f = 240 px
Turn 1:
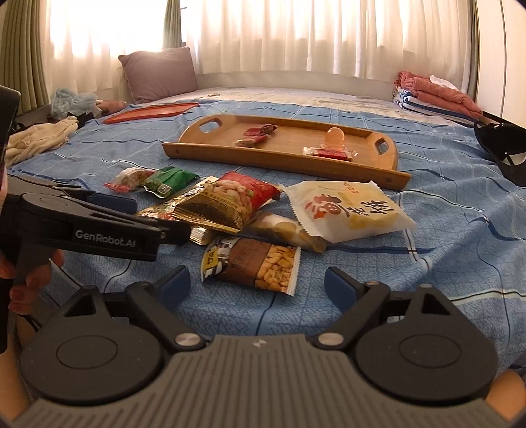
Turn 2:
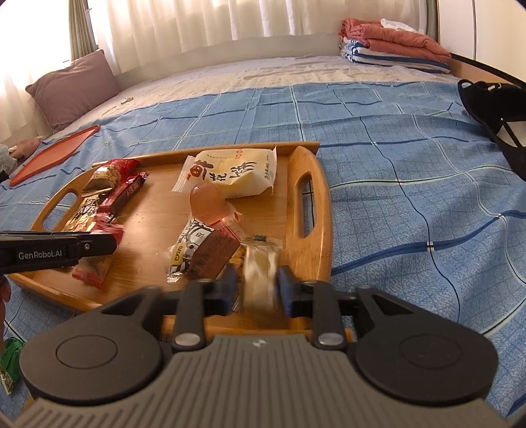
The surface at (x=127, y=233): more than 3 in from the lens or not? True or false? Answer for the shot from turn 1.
true
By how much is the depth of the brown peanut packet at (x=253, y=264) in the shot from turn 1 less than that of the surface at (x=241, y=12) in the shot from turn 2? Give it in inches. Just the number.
37.1
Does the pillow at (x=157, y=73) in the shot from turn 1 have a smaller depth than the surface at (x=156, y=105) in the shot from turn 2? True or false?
false
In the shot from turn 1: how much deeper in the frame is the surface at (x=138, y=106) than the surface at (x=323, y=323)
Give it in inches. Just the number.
37.6
